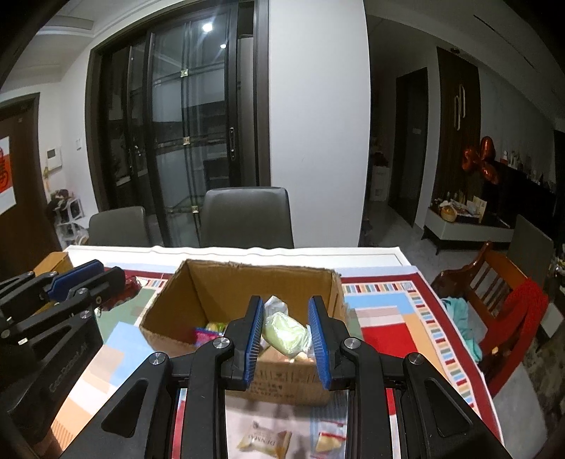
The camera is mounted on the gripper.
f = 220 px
Please compare the point at (395, 245) and the point at (235, 91) and say which is nearer to the camera. the point at (235, 91)
So how far away from us is the white wall at (318, 124) in this picture? No need to be exact. 111 cm
Depth estimate for the point at (349, 221), please. No need to be exact. 140 cm
How much extra distance from the camera does the point at (363, 231) have compared with the point at (374, 366)? No need to be exact. 210 cm
Has the point at (379, 321) got more than 80 cm of space between it and the camera? Write 1 for yes and 0 for no. 0
What depth would a depth sensor at the camera report for the point at (269, 311)? No need to be exact. 13 cm
